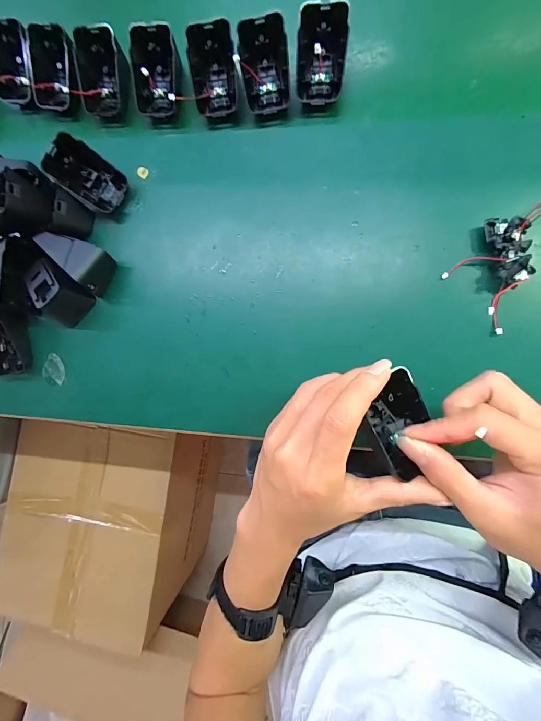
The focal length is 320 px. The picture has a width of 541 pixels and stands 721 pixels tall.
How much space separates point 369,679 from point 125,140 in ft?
1.85

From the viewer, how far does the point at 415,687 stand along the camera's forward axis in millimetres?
248

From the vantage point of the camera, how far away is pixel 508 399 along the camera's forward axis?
0.19 meters

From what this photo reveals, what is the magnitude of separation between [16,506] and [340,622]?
75.0cm

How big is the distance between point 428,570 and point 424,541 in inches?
1.02

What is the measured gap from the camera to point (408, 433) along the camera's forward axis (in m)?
0.20

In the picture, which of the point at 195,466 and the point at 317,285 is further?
the point at 195,466

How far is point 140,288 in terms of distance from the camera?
0.32m

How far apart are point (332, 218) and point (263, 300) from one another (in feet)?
0.32

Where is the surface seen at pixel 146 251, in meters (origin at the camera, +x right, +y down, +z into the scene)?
(-0.124, -0.110, 0.320)

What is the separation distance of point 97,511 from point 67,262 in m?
0.59

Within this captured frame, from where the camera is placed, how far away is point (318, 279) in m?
0.29

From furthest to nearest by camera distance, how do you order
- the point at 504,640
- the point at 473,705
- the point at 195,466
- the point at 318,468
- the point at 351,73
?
the point at 195,466
the point at 351,73
the point at 504,640
the point at 473,705
the point at 318,468

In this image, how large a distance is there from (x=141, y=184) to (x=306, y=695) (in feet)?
1.67

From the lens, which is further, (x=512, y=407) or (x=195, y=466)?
(x=195, y=466)

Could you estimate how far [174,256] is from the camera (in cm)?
31.6

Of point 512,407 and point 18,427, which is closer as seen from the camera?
point 512,407

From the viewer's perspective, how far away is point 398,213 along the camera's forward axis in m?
0.29

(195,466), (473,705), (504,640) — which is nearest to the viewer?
(473,705)

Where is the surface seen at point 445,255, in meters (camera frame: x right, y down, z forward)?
(0.154, -0.093, 0.280)

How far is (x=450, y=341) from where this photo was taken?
27.8 centimetres

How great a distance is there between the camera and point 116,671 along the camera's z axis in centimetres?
91.8

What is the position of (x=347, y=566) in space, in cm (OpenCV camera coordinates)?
(8.3, 22.3, 34.3)
